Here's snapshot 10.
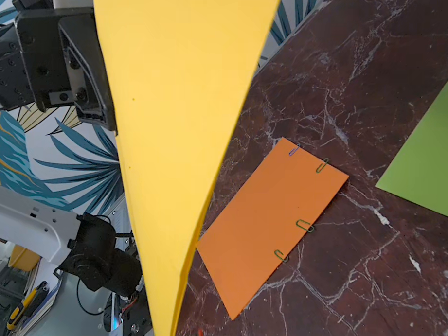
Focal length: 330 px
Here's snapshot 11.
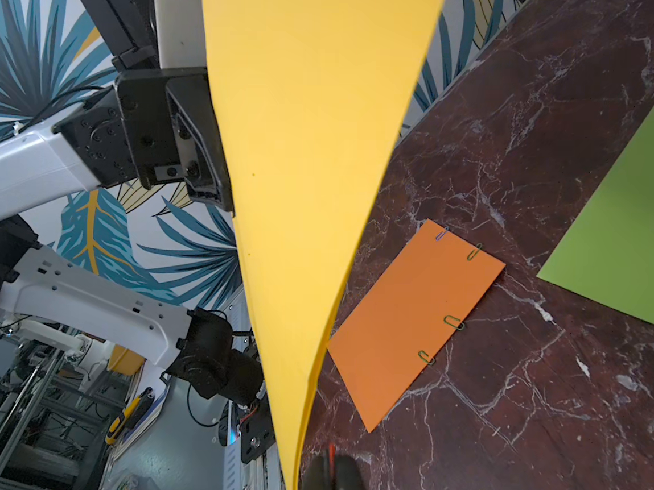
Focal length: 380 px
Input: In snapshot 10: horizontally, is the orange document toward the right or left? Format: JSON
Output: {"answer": "right"}
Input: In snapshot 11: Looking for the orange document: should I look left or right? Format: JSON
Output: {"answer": "right"}
